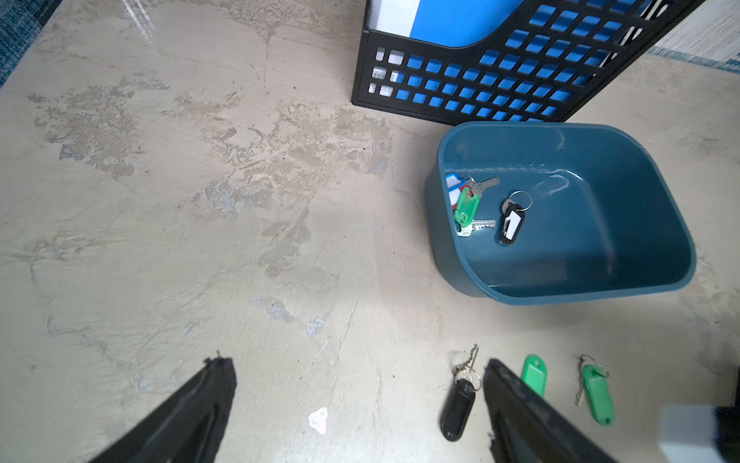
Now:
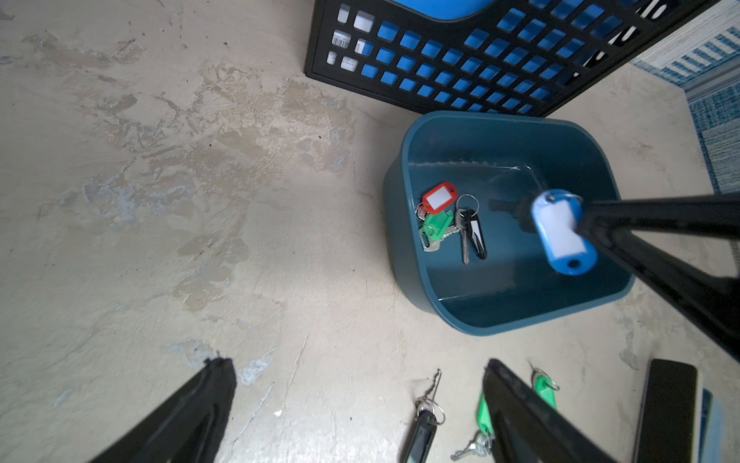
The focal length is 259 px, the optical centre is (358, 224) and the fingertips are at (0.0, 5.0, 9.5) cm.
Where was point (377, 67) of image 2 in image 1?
[408, 91]
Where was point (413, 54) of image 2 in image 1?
[438, 76]
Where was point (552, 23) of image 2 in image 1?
[555, 35]
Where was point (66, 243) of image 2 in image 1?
[193, 226]
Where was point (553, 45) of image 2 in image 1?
[561, 52]
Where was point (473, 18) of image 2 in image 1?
[484, 42]
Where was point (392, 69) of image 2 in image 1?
[421, 90]
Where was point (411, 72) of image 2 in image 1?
[438, 91]
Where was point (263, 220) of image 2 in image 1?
[321, 211]
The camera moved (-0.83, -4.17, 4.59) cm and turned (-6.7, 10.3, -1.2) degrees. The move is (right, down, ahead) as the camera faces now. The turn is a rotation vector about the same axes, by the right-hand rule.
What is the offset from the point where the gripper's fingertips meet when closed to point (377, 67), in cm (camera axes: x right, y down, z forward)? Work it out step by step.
In image 1: (408, 91)
Lens distortion: small, but non-square pixels can throw off triangulation
Depth ≈ 23.9 cm
Right of the camera ≈ 1.7 cm
Down from the camera ≈ -13.6 cm
Offset = (right, down, depth) - fingertips = (1.7, -13.6, 23.9) - (0.0, 5.0, 9.5) = (1.7, -18.6, 14.4) cm
Between the fingers? no
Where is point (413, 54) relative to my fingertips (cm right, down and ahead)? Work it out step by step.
In image 1: (438, 76)
Lens distortion: small, but non-square pixels can throw off triangulation
Depth ≈ 22.3 cm
Right of the camera ≈ 4.8 cm
Down from the camera ≈ -13.7 cm
Offset = (right, down, depth) - fingertips = (4.8, -13.7, 22.3) - (0.0, 5.0, 9.5) = (4.8, -18.7, 12.8) cm
Between the fingers? no
